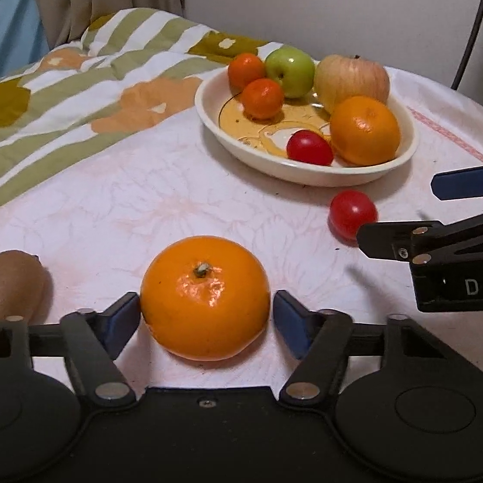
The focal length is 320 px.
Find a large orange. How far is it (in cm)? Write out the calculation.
Pixel: (204, 290)
Opposite edges: (140, 298), (269, 298)
Size in the image = 269 - 140 = 129 px
Actual size: about 5.5 cm
Depth = focal length * actual size / size in the image = 320 * 5.5 / 129 = 13.6 cm
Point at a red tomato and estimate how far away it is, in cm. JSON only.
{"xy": [351, 208], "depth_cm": 18.5}
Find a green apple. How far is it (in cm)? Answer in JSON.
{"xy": [289, 66], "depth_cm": 27.3}
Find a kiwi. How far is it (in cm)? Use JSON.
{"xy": [8, 286], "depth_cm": 14.9}
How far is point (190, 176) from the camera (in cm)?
24.1
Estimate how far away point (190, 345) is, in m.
0.125
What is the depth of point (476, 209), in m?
0.211
